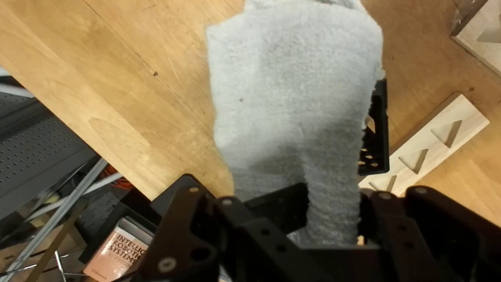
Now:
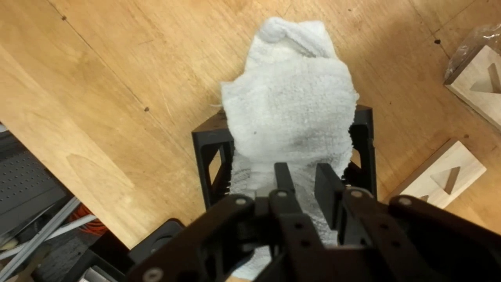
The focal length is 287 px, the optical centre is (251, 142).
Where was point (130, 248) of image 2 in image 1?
[151, 200]
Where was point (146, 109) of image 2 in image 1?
[155, 73]
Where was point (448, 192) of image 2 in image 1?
[448, 146]
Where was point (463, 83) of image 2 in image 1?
[469, 34]
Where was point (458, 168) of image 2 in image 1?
[460, 122]
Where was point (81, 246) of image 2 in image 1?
[114, 200]
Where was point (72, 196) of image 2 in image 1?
[100, 156]
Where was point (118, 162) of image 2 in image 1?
[134, 124]
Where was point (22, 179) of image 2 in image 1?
[56, 140]
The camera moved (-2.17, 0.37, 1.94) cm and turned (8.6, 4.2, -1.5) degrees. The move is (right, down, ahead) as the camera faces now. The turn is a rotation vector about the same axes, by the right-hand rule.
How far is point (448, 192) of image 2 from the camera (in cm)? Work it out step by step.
Same point in image 1: (448, 146)
Lens distortion: small
Corrected for the turn = (448, 146) rotated by (-8.6, -4.2, 1.5) degrees = (420, 193)
Shift in x = 420 - 448 = -28 px
Pixels from centre = 420 - 251 = 169 px
Depth = (focal length * move right - pixels from centre * move ahead) / shift = (287 * (-2.17) - 169 * 1.94) / (-28) = (-622.79 - 327.86) / (-28) = -950.65 / (-28) = 34.0 cm
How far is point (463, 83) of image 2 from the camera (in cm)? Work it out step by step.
Same point in image 1: (469, 34)
Lens distortion: small
Corrected for the turn = (469, 34) rotated by (-8.6, -4.2, 1.5) degrees = (432, 90)
Shift in x = 432 - 463 = -31 px
Pixels from centre = 432 - 251 = 181 px
Depth = (focal length * move right - pixels from centre * move ahead) / shift = (287 * (-2.17) - 181 * 1.94) / (-31) = (-622.79 - 351.14) / (-31) = -973.93 / (-31) = 31.4 cm
